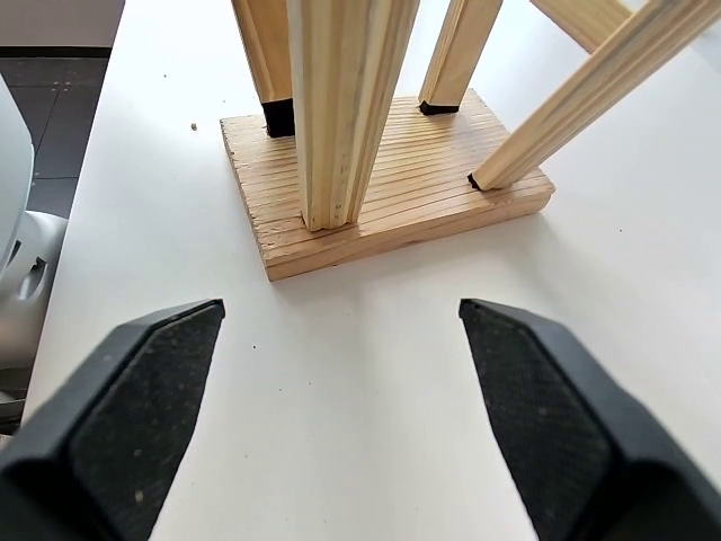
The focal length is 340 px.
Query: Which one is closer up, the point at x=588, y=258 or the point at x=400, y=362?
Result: The point at x=400, y=362.
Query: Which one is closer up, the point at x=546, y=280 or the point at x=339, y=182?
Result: The point at x=339, y=182.
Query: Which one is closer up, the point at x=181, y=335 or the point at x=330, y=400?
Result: The point at x=181, y=335.
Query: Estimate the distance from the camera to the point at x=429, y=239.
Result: Approximately 237 millimeters.
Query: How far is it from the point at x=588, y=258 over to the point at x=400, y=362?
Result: Approximately 164 millimeters.
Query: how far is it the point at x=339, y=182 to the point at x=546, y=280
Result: Approximately 158 millimeters.
